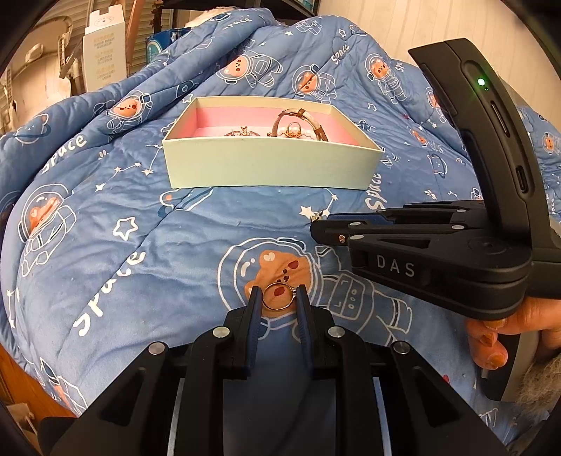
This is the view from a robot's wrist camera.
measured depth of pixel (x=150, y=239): 13.5 centimeters
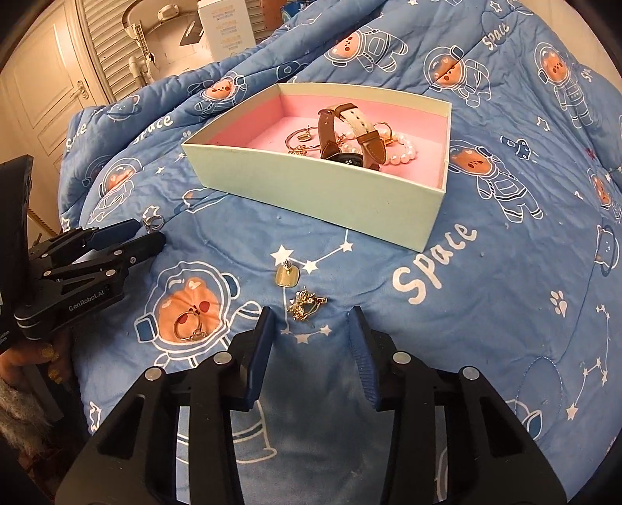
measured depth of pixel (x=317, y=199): 14.4 centimeters
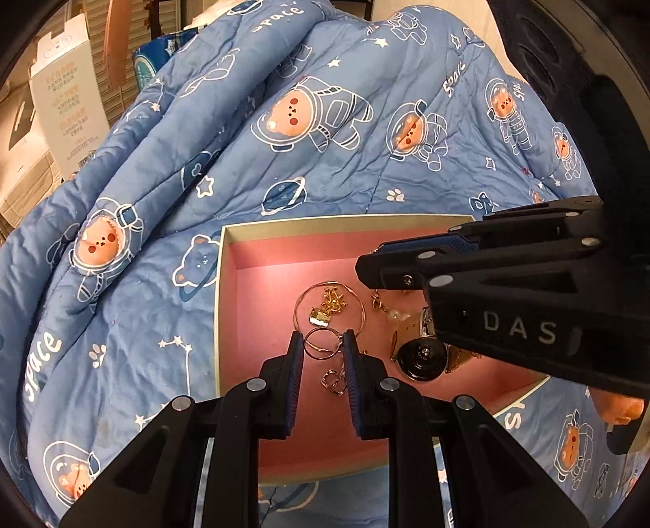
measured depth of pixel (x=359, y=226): 17.4 centimeters
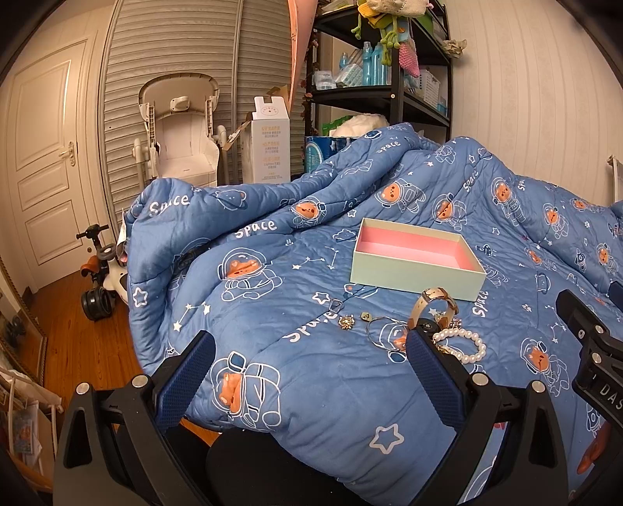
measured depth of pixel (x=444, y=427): 13.7 centimeters
